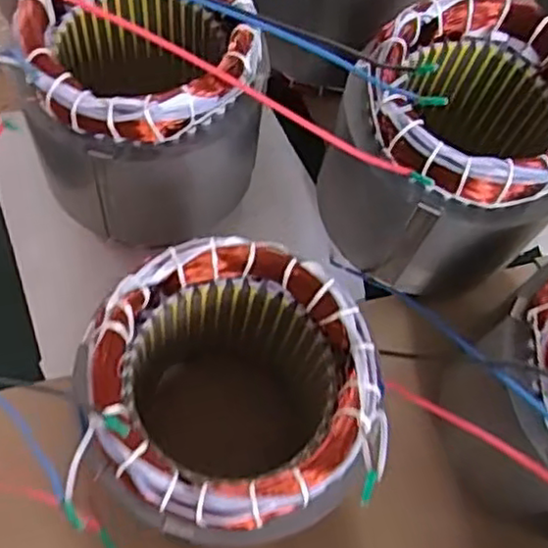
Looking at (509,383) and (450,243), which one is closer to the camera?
(509,383)

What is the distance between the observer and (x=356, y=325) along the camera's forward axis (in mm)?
331

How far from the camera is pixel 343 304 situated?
0.335 m

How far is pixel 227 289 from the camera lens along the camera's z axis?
0.364 m

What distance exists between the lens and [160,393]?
1.539ft

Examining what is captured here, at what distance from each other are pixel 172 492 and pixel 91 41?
31.4 centimetres

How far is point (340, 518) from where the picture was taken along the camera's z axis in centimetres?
44.9

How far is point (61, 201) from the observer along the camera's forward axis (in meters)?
0.529

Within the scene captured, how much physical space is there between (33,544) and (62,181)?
270 millimetres

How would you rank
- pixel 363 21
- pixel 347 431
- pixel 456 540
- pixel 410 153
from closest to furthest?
pixel 347 431 → pixel 410 153 → pixel 456 540 → pixel 363 21

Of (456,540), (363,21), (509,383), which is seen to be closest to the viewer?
(509,383)

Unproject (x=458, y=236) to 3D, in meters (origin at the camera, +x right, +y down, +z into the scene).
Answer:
(0.112, -0.022, 0.418)

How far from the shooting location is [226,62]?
397 millimetres

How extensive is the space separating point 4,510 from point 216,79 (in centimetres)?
30.9

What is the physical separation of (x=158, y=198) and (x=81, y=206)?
6.2 centimetres

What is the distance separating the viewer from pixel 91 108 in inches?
14.84

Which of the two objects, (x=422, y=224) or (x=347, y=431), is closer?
(x=347, y=431)

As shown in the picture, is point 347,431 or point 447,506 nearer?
point 347,431

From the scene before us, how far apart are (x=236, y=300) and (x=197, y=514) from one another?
0.402 ft

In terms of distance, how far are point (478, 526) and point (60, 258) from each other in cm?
36.0

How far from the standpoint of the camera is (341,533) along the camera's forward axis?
0.446 meters

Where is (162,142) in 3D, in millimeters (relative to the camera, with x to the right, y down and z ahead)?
(-67, -78, 404)

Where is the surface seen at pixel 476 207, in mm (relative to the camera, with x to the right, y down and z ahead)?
(117, -38, 400)
